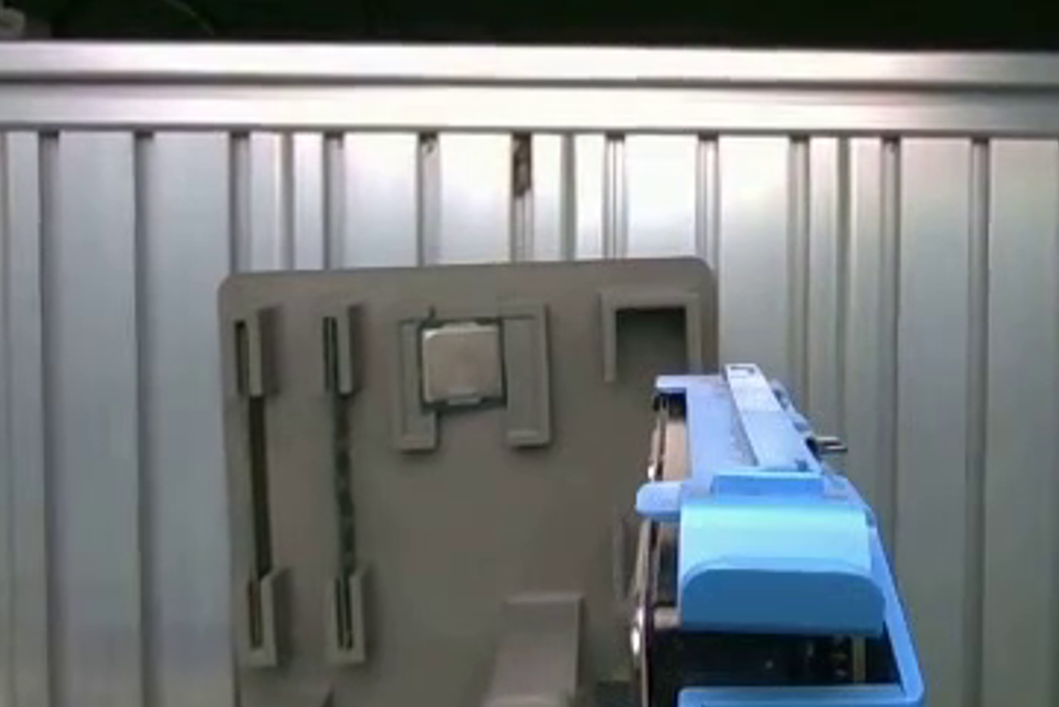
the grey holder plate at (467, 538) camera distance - 49 cm
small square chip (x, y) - (459, 368)
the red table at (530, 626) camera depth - not in the image
